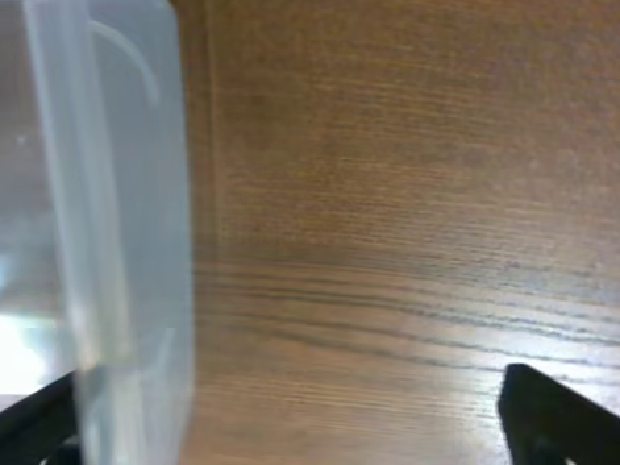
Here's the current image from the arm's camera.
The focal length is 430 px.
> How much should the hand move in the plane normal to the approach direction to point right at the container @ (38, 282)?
The sideways and vertical offset from the gripper's axis to the container @ (38, 282) is 4.4 inches left and 1.0 inches down.
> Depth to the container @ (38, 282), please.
7.1 inches or so.
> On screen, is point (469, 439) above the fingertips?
No.
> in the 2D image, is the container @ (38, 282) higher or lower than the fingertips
In the 2D image, the container @ (38, 282) appears higher than the fingertips.
